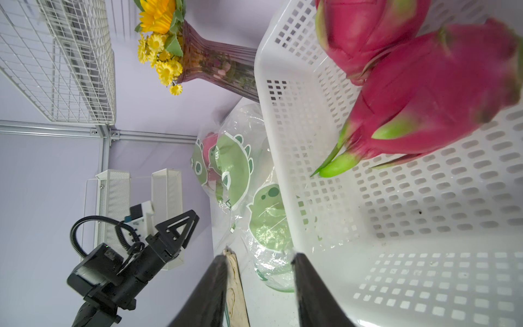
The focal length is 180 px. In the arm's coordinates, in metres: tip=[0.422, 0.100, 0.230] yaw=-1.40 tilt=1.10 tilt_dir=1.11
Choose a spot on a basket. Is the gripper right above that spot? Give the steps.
Basket: pixel (396, 226)
Spot straight below the gripper: (418, 218)
Offset right in the image: about -0.022 m
Offset up in the image: about -0.012 m
Image right, in the arm's axes = (cos(yaw), sin(yaw)) = (cos(-1.40), sin(-1.40)) = (0.170, -0.985)
Image up, in the arm's axes = (-sin(yaw), cos(yaw)) = (0.985, 0.170)
Move = offset right * image right + offset up * image up = -0.022 * (0.170, -0.985) + (-0.012) * (0.985, 0.170) = (-0.016, 0.020) m
Target = tip + move = (0.422, 0.100) + (-0.016, 0.020) = (0.406, 0.120) m
Distance to move = sqrt((-0.016)^2 + 0.020^2) = 0.026 m
Lined up (within 0.02 m)? 0.026 >= 0.02, so no
